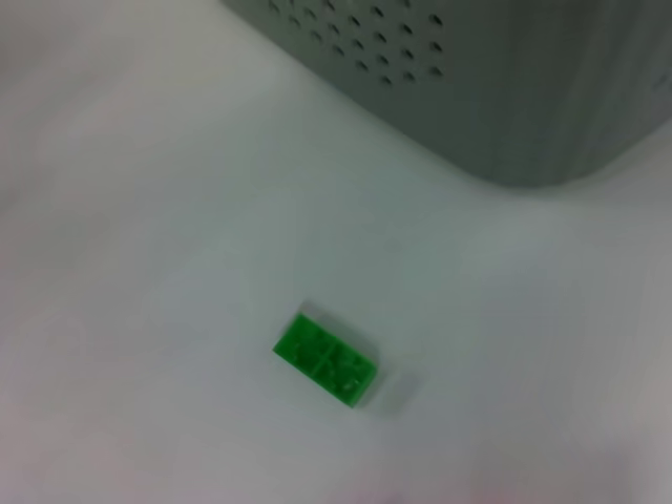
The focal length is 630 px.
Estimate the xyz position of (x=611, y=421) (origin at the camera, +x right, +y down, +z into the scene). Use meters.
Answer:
(0.086, 0.053, 0.204)

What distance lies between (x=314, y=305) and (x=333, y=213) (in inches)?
1.44

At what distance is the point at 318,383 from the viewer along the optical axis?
0.701 feet

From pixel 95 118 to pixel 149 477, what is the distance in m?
0.150

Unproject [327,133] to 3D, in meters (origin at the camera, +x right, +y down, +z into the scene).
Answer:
(-0.006, -0.048, 0.255)

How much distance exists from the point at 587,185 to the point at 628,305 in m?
0.046

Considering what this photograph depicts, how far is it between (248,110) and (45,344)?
0.395 feet

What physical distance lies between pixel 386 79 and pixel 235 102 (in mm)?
79

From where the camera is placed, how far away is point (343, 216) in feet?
0.792

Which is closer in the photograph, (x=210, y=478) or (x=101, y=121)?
(x=210, y=478)

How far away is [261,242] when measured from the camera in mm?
242

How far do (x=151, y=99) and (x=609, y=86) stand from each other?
18.6cm

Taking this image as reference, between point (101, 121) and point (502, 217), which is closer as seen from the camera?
point (502, 217)

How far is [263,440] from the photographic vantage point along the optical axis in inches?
8.53

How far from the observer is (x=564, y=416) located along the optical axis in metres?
0.207

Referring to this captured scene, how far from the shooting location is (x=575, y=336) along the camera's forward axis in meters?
0.215

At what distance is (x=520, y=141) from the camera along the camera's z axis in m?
0.192

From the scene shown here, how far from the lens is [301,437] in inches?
8.48

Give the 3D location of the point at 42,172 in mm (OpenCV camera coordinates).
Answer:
(-125, -34, 267)

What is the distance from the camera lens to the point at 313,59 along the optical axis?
24.8 cm
